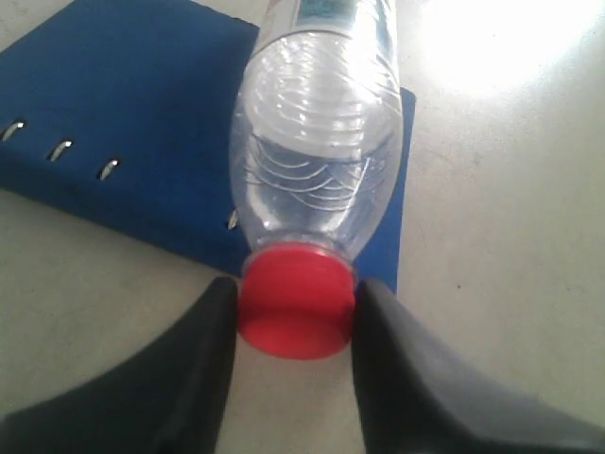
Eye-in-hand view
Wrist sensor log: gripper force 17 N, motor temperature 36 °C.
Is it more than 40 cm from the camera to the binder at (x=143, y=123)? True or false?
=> False.
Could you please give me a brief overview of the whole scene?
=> A clear plastic bottle with a red cap is in front of the camera, its cap between two dark gripper fingers at the bottom of the view. Behind it, a flat blue object with small metal pieces along one edge rests on a pale surface.
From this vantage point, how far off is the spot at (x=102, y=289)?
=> 17 cm.
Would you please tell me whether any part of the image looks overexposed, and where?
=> Yes, there is a bright, washed-out glare on the surface in the upper right.
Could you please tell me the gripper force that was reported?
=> The reported gripper force is 17 N.
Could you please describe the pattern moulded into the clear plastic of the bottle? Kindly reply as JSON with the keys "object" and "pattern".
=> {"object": "bottle", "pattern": "curved, wavy ridges"}
